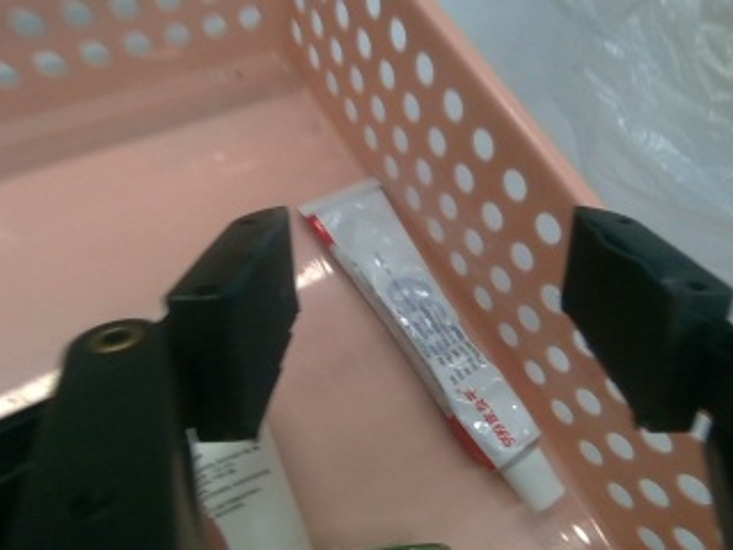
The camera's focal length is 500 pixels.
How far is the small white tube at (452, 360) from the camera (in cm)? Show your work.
Physical size ≈ 13.1 cm
Edges: (335, 192), (551, 502)
Size in the image = √((551 - 335)² + (502 - 192)²) = 378 px
Distance = focal length · physical size / size in the image = 500 · 13.1 / 378 = 17.3 cm
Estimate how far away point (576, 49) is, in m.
0.26
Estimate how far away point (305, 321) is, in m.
0.18
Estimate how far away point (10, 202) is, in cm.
17.1
